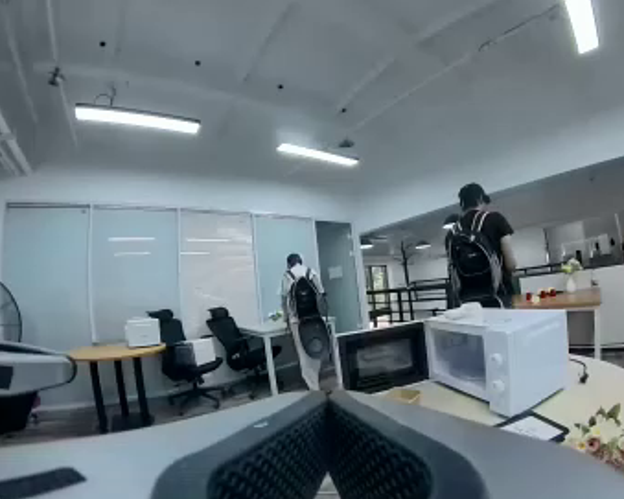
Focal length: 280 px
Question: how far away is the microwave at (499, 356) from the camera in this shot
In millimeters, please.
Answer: ~645 millimeters

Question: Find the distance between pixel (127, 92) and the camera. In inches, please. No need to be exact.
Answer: ~120 inches

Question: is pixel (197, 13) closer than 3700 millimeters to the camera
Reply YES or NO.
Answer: YES

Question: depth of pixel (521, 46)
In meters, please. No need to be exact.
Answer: ~2.51 meters

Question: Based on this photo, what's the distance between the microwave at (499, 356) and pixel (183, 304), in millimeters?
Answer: ~3831 millimeters

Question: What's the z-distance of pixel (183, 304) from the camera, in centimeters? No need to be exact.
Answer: ~366 centimeters

